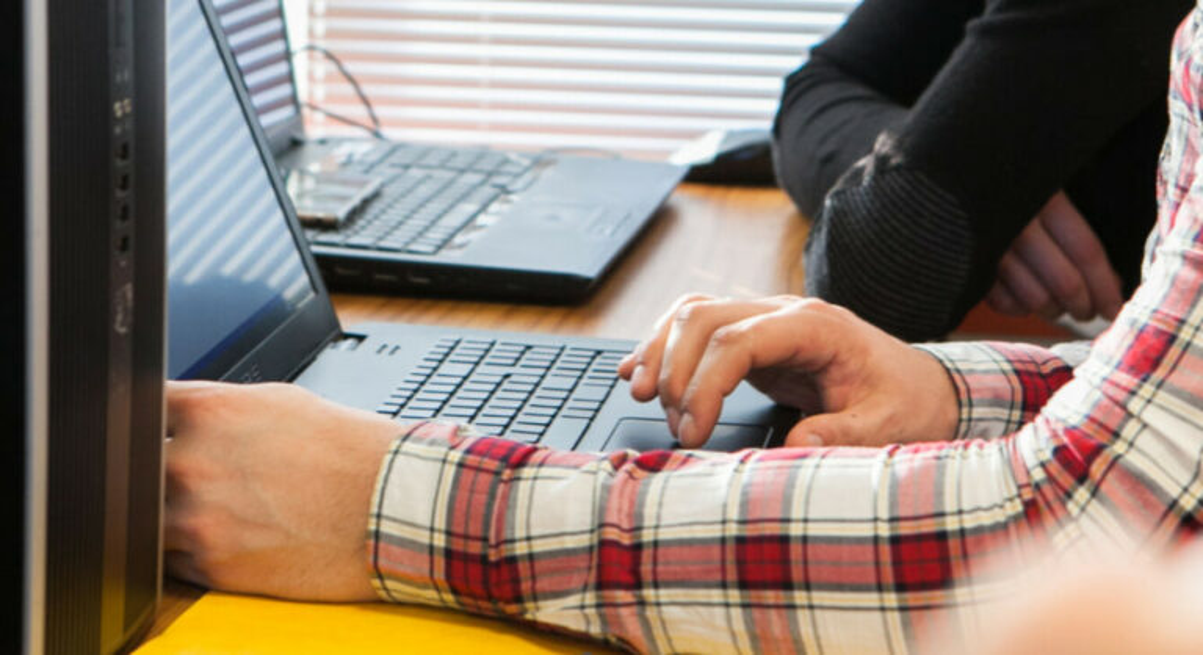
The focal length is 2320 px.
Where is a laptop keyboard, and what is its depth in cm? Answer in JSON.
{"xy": [508, 387], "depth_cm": 135.7}
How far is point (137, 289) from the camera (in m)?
1.04
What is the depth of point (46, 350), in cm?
96.3
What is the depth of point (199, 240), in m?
1.31
